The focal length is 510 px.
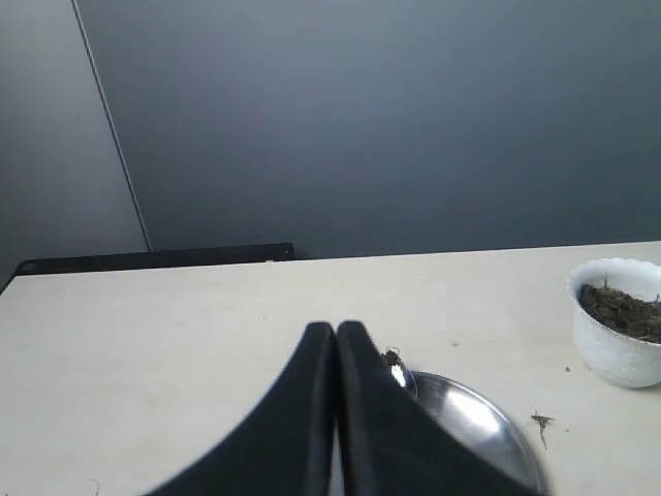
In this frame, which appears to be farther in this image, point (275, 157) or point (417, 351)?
point (275, 157)

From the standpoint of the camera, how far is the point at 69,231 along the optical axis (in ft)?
3.487

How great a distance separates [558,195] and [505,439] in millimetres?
670

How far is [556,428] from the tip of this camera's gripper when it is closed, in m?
0.427

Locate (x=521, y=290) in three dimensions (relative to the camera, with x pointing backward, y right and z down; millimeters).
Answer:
(-624, 235, 80)

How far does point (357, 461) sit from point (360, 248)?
100.2 cm

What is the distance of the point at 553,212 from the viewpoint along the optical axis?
1.014 meters

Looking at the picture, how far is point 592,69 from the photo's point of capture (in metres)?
0.866

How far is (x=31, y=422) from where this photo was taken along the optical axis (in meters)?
0.493

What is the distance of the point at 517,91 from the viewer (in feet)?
2.904

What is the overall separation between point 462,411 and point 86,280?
501 millimetres

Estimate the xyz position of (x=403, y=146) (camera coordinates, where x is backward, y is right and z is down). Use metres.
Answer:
(-0.938, 0.138, -0.145)

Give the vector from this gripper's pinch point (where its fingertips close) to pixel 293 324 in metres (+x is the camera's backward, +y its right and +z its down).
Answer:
(-0.469, -0.042, 0.084)

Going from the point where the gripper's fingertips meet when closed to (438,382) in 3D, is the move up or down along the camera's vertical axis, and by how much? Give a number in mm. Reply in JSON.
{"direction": "down", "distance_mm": 119}

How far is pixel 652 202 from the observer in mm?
999

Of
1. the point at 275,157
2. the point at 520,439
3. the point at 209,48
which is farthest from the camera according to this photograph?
the point at 275,157

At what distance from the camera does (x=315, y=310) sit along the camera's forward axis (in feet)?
1.998

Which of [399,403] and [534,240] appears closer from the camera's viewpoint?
[399,403]

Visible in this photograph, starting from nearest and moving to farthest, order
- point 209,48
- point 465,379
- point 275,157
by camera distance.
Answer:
point 465,379 → point 209,48 → point 275,157

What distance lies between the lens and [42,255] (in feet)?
3.605

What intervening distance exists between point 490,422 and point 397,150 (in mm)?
580

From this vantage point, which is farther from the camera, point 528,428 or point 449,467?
point 528,428

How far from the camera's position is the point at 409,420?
0.076 m

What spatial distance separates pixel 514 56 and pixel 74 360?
30.92 inches

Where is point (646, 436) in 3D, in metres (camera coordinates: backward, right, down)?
(-0.453, 0.280, 0.187)

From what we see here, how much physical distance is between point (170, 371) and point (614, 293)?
0.466m

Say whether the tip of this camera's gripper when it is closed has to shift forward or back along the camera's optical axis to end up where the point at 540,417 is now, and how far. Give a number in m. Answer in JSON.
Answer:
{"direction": "forward", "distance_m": 0.352}
